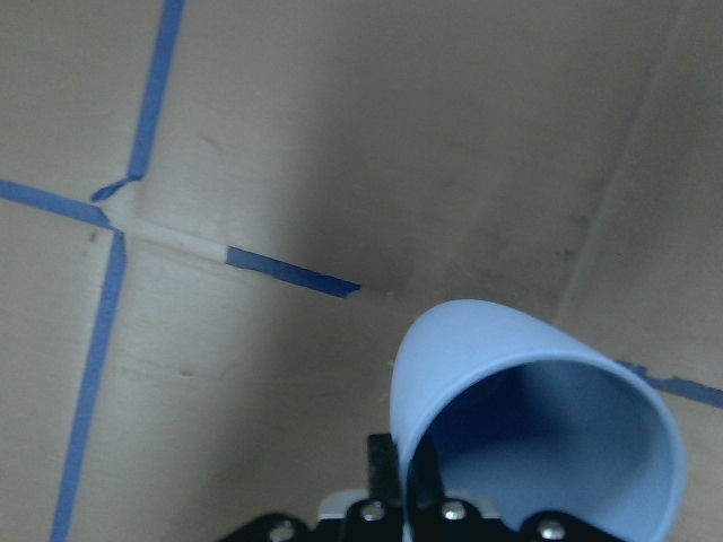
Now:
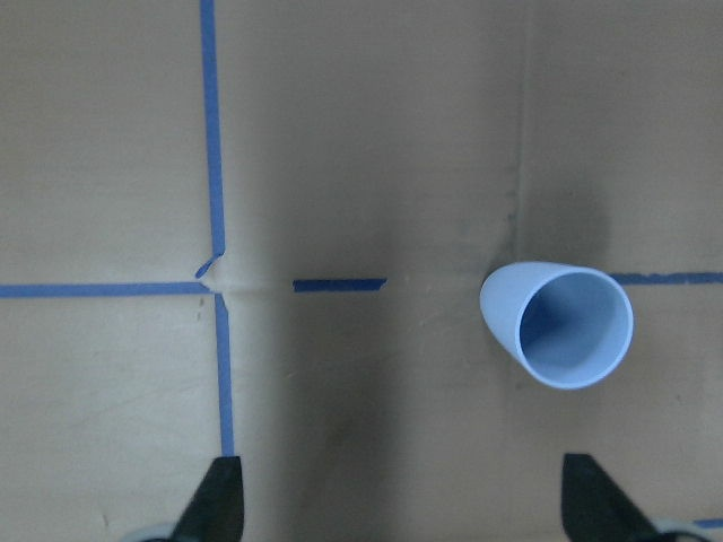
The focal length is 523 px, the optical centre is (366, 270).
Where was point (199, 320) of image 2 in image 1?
[84, 259]
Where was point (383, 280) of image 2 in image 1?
[355, 286]
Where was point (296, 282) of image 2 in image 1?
[232, 251]
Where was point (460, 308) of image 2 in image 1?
hidden
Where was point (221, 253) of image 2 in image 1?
[138, 178]
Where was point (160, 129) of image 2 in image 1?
out of view
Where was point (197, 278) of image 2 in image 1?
[94, 201]
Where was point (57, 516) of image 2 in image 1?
out of view
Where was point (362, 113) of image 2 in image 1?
[398, 32]
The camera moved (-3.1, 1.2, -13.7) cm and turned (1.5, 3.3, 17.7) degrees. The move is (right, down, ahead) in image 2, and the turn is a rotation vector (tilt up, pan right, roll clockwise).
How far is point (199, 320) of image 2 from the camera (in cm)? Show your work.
In image 1: (84, 259)
Lens distortion: small
Without the rotation = (84, 259) rotated by (-1.5, -3.3, -17.7) degrees = (56, 366)
Parallax in x = 56 - 199 = -143 px
Pixels from centre = 56 - 366 = -310 px
Depth = (focal length · move right - pixels from centre · move ahead) / parallax = (523 · (-3.1) - (-310) · (-13.7)) / (-143) = (-1621.3 - 4247) / (-143) = -5868.3 / (-143) = 41.0 cm
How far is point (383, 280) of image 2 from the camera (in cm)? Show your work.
In image 1: (355, 286)
Lens distortion: small
Without the rotation = (355, 286) rotated by (-1.5, -3.3, -17.7) degrees = (333, 307)
Parallax in x = 333 - 383 = -50 px
Pixels from centre = 333 - 366 = -33 px
Depth = (focal length · move right - pixels from centre · move ahead) / parallax = (523 · (-3.1) - (-33) · (-13.7)) / (-50) = (-1621.3 - 452.1) / (-50) = -2073.4 / (-50) = 41.5 cm
